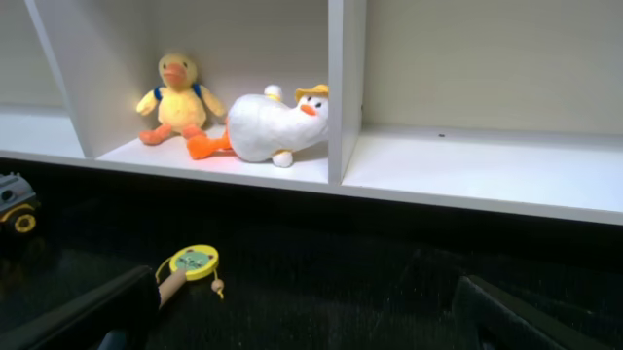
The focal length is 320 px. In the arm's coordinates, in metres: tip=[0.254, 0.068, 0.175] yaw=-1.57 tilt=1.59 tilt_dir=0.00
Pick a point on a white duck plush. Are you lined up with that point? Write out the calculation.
White duck plush: pixel (277, 127)
Going straight down, the gripper lands: below the picture
Offset right in the picture ≈ -0.040 m
Offset up in the picture ≈ 0.251 m
Picture right, in the arm's axes = (cos(yaw), sin(yaw)) = (cos(-1.57), sin(-1.57)) = (0.001, -1.000)
Picture up, in the arm's axes = (-sin(yaw), cos(yaw)) = (1.000, 0.001)
Move = offset right · picture right + offset up · picture up = -0.040 · (0.001, -1.000) + 0.251 · (1.000, 0.001) = (0.251, 0.040) m
Target = tip + move = (0.254, 0.068) + (0.251, 0.040) = (0.505, 0.108) m
Length of the move = √(0.251² + 0.040²) = 0.254 m
Lined up (within 0.02 m)? 0.254 ≥ 0.02, so no
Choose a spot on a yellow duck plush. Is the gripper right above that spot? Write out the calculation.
Yellow duck plush: pixel (176, 96)
Going straight down, the gripper lands: below the picture
Offset right in the picture ≈ -0.192 m
Offset up in the picture ≈ 0.365 m
Picture right, in the arm's axes = (cos(yaw), sin(yaw)) = (cos(-1.57), sin(-1.57)) = (0.001, -1.000)
Picture up, in the arm's axes = (-sin(yaw), cos(yaw)) = (1.000, 0.001)
Move = offset right · picture right + offset up · picture up = -0.192 · (0.001, -1.000) + 0.365 · (1.000, 0.001) = (0.365, 0.192) m
Target = tip + move = (0.254, 0.068) + (0.365, 0.192) = (0.619, 0.260) m
Length of the move = √(0.365² + 0.192²) = 0.412 m
Lined up (within 0.02 m)? 0.412 ≥ 0.02, so no
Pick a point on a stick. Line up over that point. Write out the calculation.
Stick: pixel (192, 264)
Going straight down, the gripper lands: below the picture
Offset right in the picture ≈ -0.133 m
Offset up in the picture ≈ 0.175 m
Picture right, in the arm's axes = (cos(yaw), sin(yaw)) = (cos(-1.57), sin(-1.57)) = (0.001, -1.000)
Picture up, in the arm's axes = (-sin(yaw), cos(yaw)) = (1.000, 0.001)
Move = offset right · picture right + offset up · picture up = -0.133 · (0.001, -1.000) + 0.175 · (1.000, 0.001) = (0.175, 0.133) m
Target = tip + move = (0.254, 0.068) + (0.175, 0.133) = (0.429, 0.201) m
Length of the move = √(0.175² + 0.133²) = 0.220 m
Lined up before moving (within 0.02 m)? 0.220 ≥ 0.02, so no
